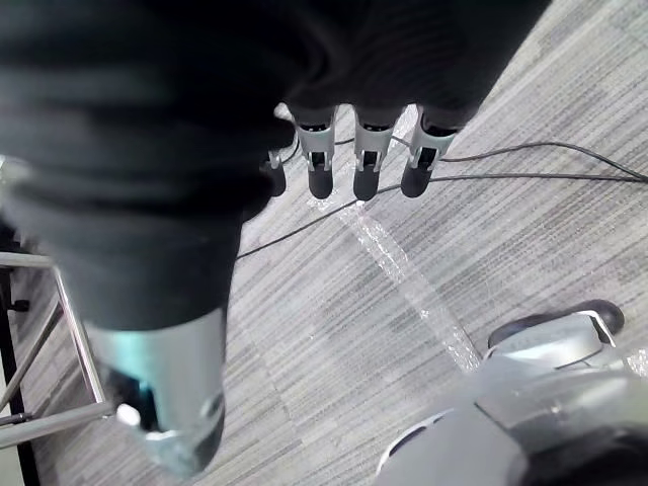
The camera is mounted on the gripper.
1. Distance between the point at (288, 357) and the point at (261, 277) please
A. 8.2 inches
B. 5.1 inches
A
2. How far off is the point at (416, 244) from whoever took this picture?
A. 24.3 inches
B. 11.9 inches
A
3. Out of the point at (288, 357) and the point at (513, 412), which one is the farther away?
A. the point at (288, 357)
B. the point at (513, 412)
A
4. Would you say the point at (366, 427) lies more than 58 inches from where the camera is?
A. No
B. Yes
A
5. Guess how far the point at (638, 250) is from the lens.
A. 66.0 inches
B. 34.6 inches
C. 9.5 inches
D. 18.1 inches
D
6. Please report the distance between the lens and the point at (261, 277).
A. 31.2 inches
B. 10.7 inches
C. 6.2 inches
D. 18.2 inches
A
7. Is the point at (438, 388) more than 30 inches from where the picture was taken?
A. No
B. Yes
A
